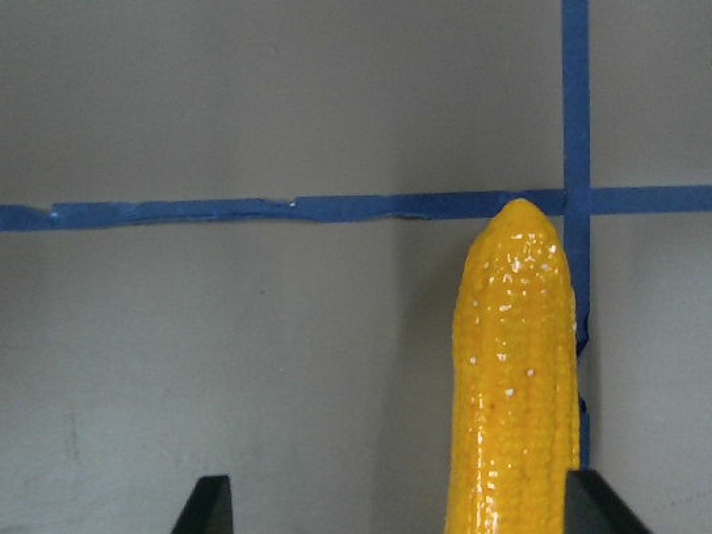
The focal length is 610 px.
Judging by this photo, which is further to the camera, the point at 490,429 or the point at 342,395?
the point at 342,395

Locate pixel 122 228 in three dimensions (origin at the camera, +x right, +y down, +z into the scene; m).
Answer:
(-0.085, -0.014, 0.221)

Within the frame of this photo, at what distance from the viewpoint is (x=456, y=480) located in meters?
0.203

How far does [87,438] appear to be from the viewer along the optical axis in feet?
0.745

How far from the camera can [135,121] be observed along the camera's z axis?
21.8 cm

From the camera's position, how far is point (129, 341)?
22.5 cm

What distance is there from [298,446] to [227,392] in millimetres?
34

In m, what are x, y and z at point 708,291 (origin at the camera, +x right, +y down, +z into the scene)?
(0.133, 0.009, 0.229)

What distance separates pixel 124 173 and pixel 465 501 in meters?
0.165

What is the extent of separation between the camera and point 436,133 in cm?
22.1

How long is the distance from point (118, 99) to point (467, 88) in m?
0.125

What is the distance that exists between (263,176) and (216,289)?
45 mm

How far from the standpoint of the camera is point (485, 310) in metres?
0.194

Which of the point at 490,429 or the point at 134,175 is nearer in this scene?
the point at 490,429

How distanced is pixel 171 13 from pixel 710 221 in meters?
0.211

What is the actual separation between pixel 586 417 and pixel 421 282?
0.082 meters

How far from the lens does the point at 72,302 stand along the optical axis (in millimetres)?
223

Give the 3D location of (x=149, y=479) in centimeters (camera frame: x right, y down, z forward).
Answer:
(-7.8, 8.0, 22.9)

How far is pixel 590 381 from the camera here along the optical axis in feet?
0.756

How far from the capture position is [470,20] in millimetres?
218
